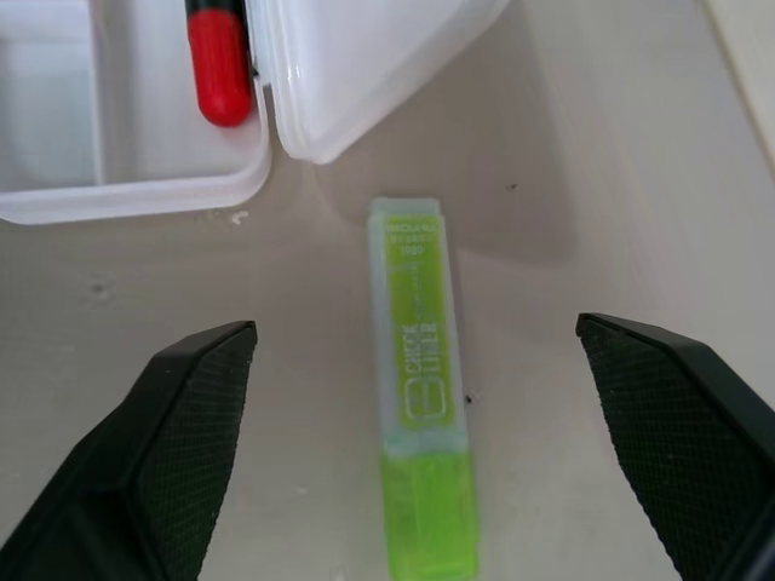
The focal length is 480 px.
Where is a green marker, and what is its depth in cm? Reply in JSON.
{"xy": [431, 527], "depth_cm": 13.8}
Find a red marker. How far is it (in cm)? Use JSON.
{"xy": [216, 21], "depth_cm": 14.9}
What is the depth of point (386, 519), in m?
0.141
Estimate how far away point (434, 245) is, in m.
0.161
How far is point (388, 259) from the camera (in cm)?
15.7
